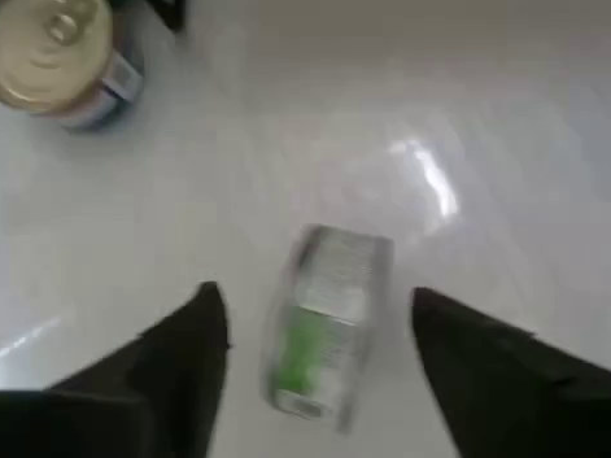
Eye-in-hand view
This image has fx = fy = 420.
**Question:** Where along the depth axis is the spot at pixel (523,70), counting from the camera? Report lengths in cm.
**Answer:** Roughly 23.3 cm from the viewpoint.

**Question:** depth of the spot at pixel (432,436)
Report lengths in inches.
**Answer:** Estimated at 8.7 in.

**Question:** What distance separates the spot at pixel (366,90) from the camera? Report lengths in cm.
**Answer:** Somewhere near 24.5 cm.

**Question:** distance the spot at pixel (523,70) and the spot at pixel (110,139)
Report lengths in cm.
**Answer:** Just about 24.9 cm.

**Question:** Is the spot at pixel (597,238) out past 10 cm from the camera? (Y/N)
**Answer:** Y

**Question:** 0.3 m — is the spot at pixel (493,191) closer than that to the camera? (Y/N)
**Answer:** Y

